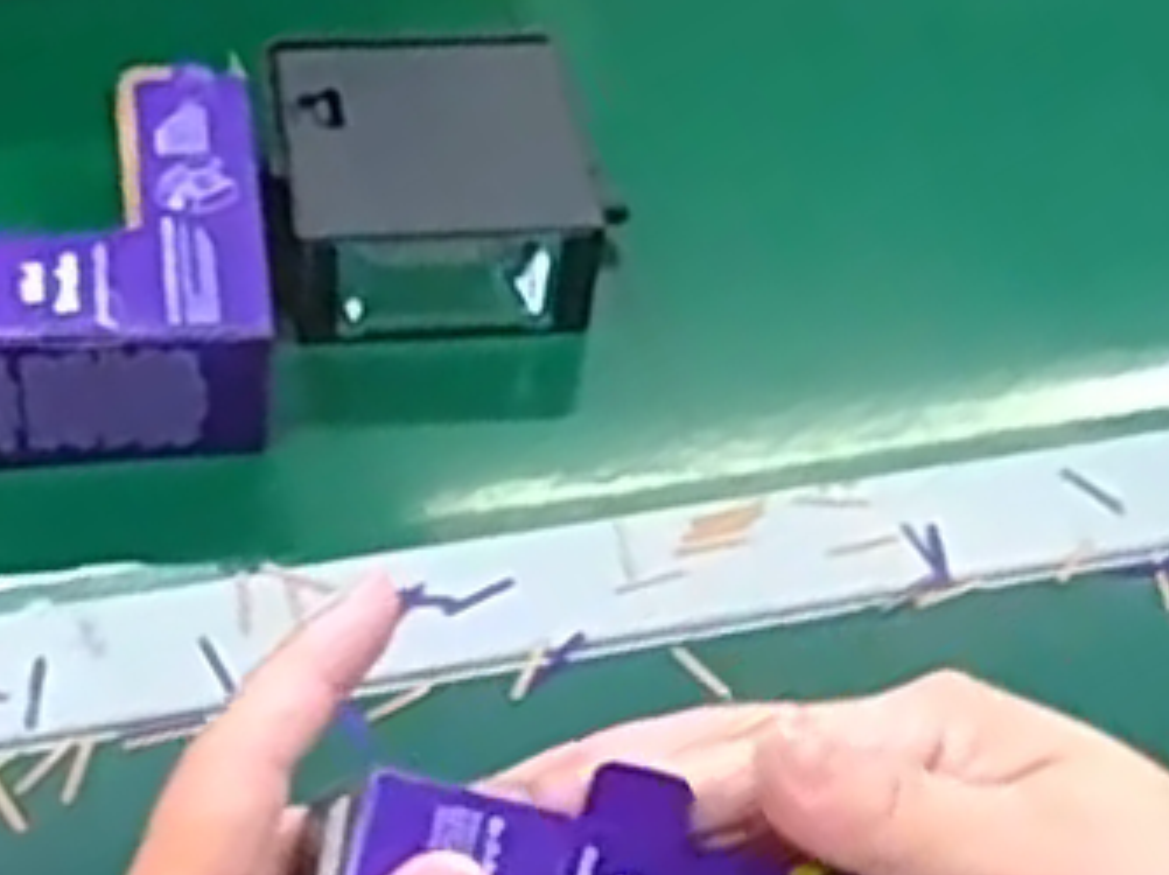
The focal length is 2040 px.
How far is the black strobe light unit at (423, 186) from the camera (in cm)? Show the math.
Opposite edges: (267, 209), (625, 211)
Real size ~ 10.5 cm
Size in the image = sqrt((625 - 267)**2 + (211 - 209)**2) = 358 px
Depth = focal length * real size / size in the image = 2040 * 10.5 / 358 = 59.8 cm
